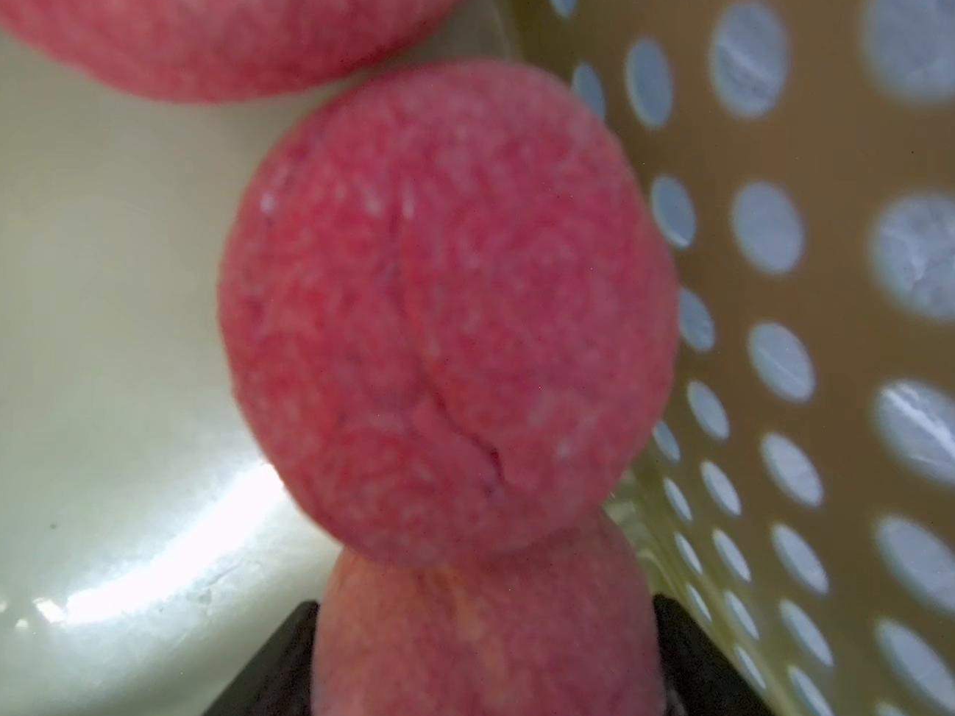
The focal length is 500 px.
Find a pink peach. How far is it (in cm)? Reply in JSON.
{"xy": [483, 686], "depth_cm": 6.4}
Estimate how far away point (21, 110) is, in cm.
7.3
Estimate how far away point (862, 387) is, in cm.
4.5
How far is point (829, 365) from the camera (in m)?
0.05
